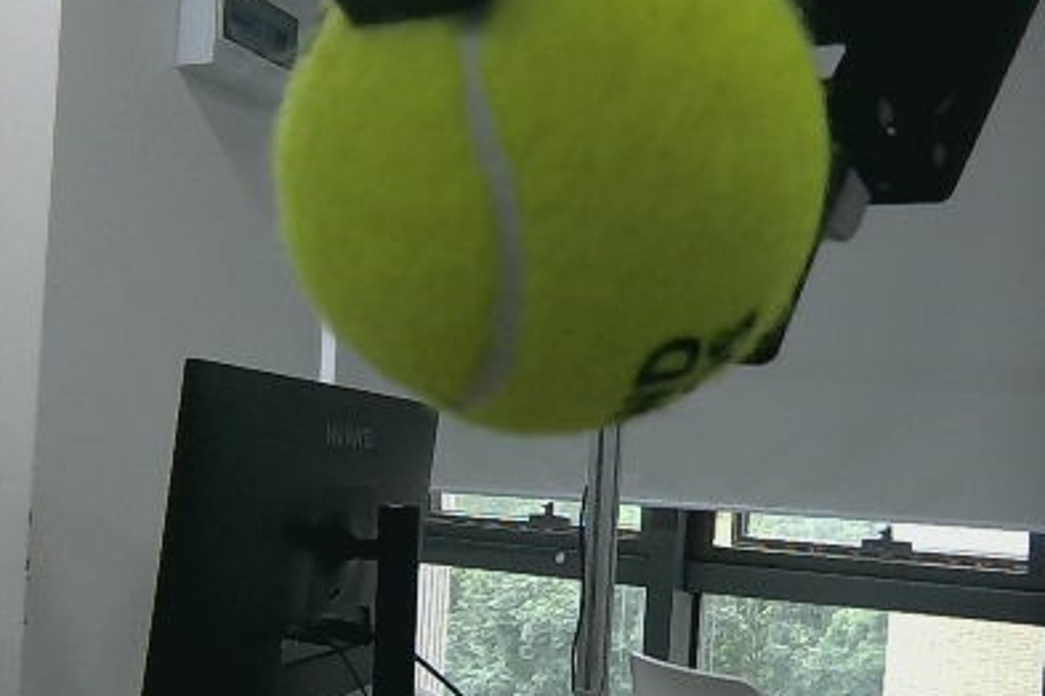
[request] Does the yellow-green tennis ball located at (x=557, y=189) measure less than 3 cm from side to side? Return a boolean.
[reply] False
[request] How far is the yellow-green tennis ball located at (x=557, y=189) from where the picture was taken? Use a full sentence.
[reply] The camera is separated from the yellow-green tennis ball located at (x=557, y=189) by 13.6 cm.
